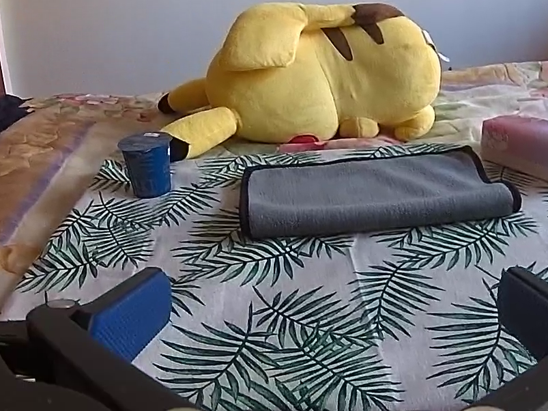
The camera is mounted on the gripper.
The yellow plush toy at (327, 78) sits 0.780 m from the camera.
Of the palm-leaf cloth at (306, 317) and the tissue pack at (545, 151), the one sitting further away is the tissue pack.
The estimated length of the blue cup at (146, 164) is 0.076 m.
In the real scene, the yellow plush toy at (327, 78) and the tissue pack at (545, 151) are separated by 0.353 m, point to point.
